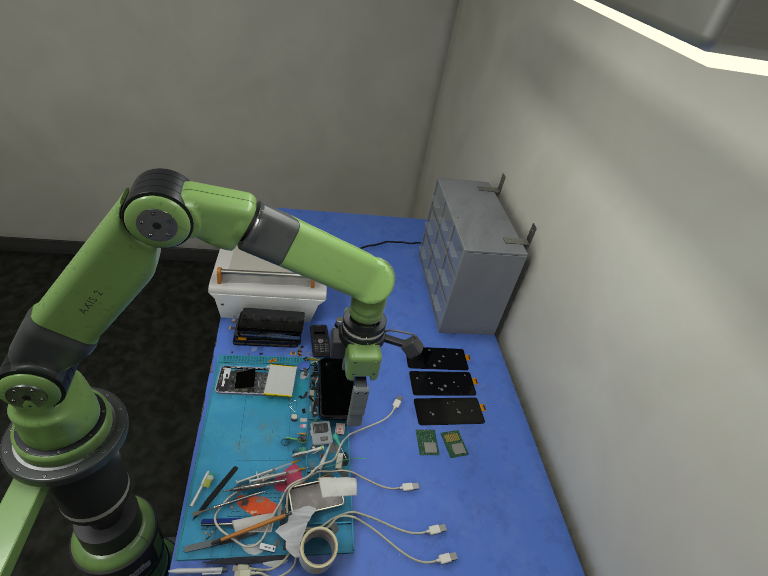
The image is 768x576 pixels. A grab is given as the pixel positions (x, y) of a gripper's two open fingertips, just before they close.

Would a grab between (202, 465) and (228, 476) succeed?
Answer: No

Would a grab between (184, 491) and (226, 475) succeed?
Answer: Yes

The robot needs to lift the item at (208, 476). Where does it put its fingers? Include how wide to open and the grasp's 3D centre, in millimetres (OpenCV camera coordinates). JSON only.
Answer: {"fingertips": [[192, 482], [216, 491]], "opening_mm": 48, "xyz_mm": [-331, 368, 886]}

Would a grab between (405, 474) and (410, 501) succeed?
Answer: Yes

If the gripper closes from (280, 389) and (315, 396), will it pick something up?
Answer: No

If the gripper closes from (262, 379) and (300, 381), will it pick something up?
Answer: Yes

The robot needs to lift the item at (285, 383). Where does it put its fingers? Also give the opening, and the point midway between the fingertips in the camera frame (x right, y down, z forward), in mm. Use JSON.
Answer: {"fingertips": [[261, 382], [299, 386]], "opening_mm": 87, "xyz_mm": [-235, 219, 1088]}

